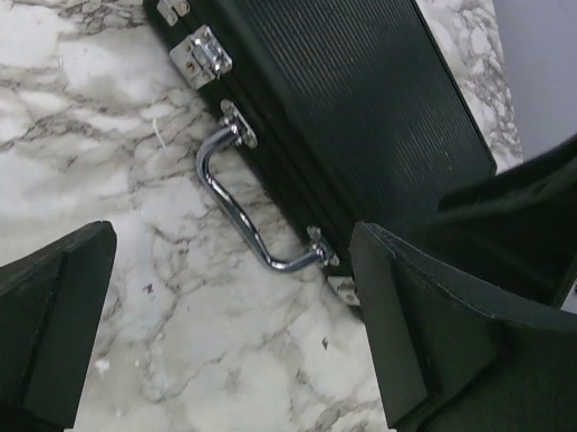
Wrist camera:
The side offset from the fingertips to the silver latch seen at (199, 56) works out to 2.4 cm left.
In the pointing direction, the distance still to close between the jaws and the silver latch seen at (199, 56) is 13.7 cm.
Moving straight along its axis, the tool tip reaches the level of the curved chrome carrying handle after 11.6 cm.
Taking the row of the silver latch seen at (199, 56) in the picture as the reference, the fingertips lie below it.
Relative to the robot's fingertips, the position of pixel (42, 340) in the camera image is lower.
